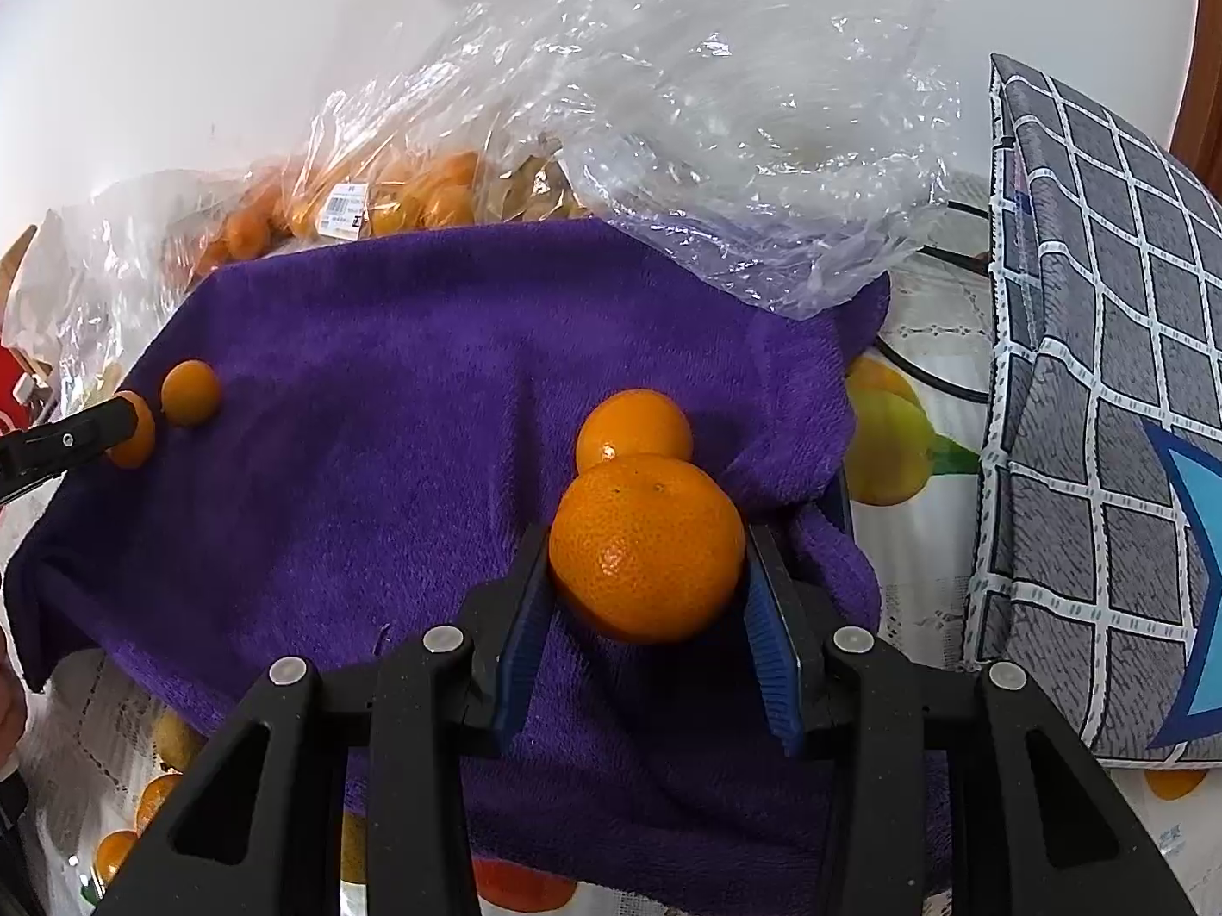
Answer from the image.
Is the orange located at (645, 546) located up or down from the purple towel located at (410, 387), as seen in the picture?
Down.
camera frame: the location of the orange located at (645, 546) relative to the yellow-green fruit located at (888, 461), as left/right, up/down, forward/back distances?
Left: 8.0 cm, then down: 0.9 cm, then back: 6.2 cm.
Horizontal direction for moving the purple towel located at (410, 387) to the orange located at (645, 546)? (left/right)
Right.
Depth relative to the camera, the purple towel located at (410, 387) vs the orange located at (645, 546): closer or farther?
Farther.
